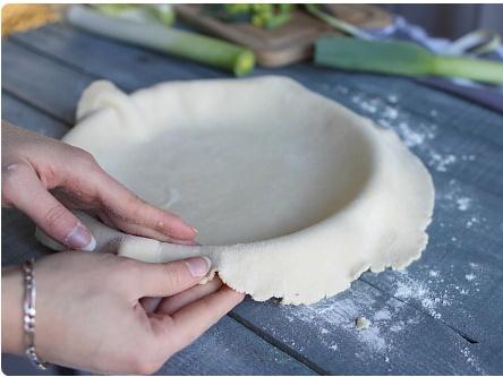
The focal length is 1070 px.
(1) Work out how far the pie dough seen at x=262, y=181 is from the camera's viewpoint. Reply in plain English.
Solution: Depth: 96 cm.
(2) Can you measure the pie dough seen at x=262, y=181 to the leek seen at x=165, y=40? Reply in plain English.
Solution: It's about 32 cm.
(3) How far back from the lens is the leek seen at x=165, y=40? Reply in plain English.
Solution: Approximately 121 cm.
